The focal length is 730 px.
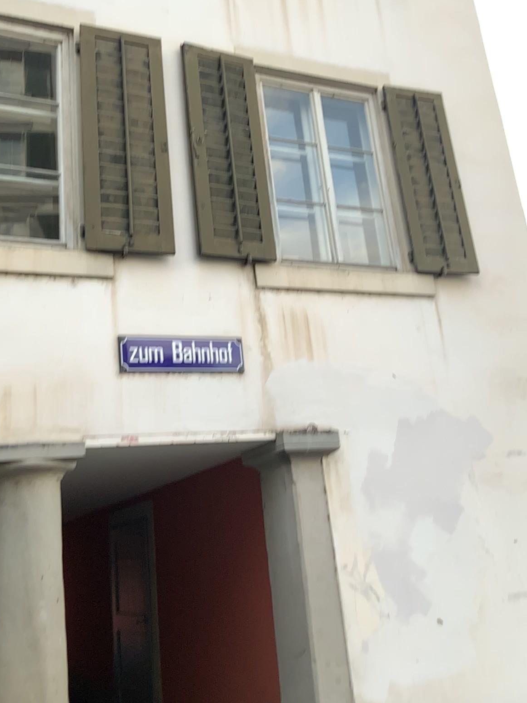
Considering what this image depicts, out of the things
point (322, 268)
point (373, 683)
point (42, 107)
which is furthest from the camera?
point (322, 268)

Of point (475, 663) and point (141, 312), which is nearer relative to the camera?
point (141, 312)

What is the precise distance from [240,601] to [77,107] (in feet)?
10.8

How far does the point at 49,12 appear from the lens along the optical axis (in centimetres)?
443

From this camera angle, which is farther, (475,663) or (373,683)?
(475,663)

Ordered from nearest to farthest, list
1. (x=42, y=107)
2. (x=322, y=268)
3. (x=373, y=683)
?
(x=373, y=683)
(x=42, y=107)
(x=322, y=268)

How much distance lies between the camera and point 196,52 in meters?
4.84

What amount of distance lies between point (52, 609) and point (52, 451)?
0.74 meters

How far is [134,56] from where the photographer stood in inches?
180

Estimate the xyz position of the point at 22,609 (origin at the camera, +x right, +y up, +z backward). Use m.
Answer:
(-1.14, -1.21, -3.48)

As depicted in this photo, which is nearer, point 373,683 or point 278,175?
point 373,683

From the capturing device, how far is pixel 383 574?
171 inches

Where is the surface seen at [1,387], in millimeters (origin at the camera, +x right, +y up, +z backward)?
(-1328, -181, -3690)

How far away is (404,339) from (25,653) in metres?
2.93

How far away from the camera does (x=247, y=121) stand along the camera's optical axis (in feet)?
15.8

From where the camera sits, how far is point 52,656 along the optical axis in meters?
3.47

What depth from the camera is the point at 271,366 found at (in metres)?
4.41

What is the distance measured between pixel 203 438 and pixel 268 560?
39.7 inches

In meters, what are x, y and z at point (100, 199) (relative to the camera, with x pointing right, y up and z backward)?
(-0.95, 0.88, -4.19)

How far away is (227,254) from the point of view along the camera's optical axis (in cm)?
447

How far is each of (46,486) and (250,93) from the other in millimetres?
2911

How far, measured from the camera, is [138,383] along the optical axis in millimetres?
4026

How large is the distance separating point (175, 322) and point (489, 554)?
97.2 inches
